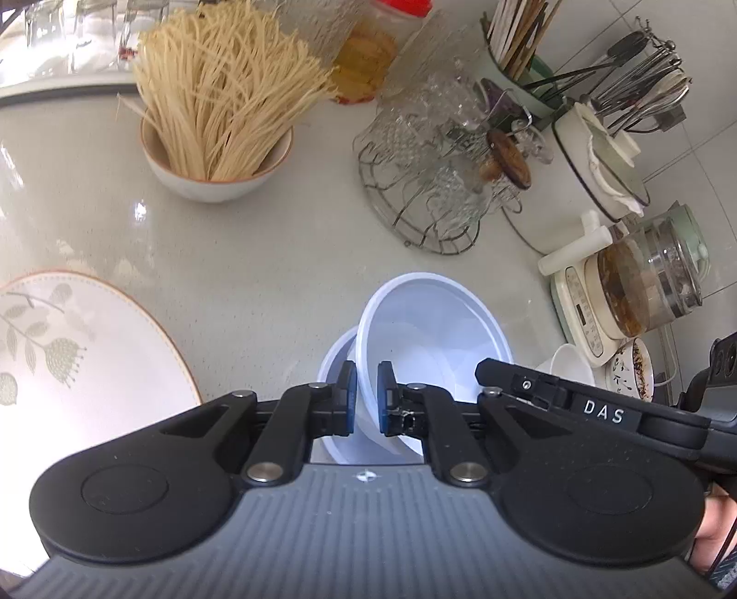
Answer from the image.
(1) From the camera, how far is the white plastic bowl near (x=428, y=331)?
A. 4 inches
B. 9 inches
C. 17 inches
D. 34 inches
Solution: B. 9 inches
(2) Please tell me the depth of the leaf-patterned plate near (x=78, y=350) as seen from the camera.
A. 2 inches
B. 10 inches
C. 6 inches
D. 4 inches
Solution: C. 6 inches
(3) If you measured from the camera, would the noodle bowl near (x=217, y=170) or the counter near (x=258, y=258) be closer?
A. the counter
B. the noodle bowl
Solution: B. the noodle bowl
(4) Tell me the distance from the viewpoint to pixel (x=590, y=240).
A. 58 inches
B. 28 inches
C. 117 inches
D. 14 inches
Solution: D. 14 inches
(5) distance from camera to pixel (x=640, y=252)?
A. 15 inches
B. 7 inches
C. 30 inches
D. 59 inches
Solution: A. 15 inches
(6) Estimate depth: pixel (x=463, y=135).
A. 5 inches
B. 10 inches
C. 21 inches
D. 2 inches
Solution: B. 10 inches
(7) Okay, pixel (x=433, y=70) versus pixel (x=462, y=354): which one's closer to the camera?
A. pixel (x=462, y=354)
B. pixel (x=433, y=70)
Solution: A. pixel (x=462, y=354)
